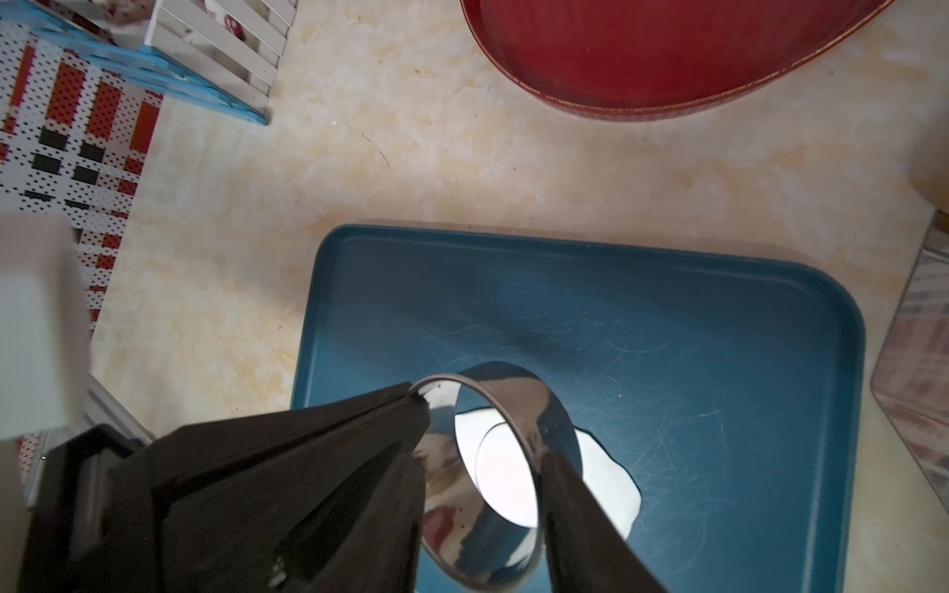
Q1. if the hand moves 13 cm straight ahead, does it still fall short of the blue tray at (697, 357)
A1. no

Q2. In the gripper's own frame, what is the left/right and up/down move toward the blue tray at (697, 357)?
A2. 13.3 cm right, then 3.6 cm down

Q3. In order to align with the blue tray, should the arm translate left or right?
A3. right

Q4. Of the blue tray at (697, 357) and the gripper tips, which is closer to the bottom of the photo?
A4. the gripper tips

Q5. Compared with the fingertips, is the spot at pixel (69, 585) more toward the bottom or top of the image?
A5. bottom

